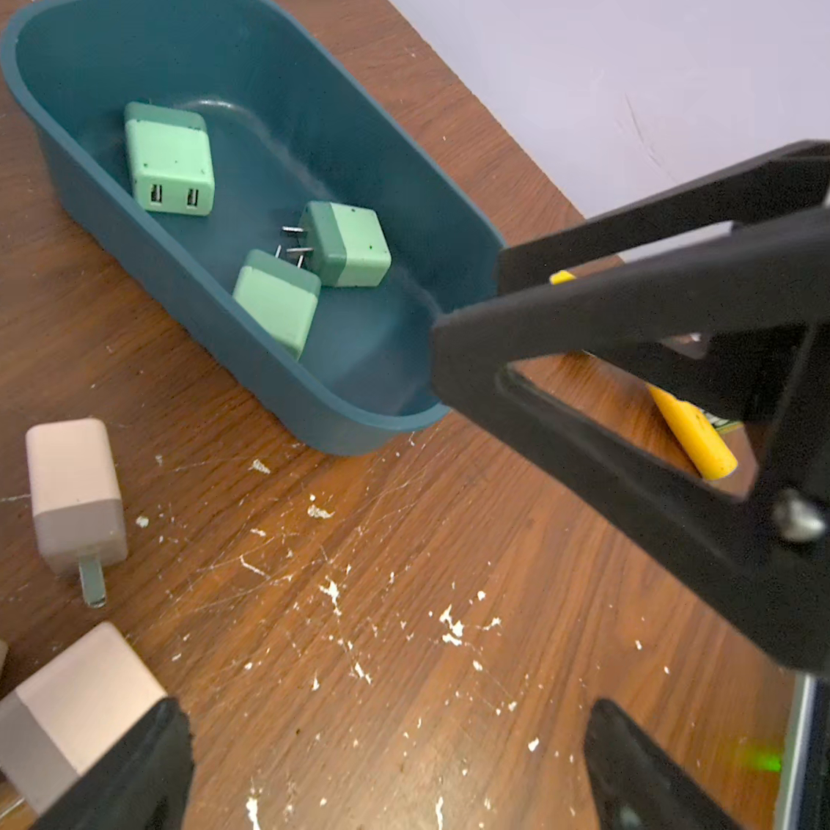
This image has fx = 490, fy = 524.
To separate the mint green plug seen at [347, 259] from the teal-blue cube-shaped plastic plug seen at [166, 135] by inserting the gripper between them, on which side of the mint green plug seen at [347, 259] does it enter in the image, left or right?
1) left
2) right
1

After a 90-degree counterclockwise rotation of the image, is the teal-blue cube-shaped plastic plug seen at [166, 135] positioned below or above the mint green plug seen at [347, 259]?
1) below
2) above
1

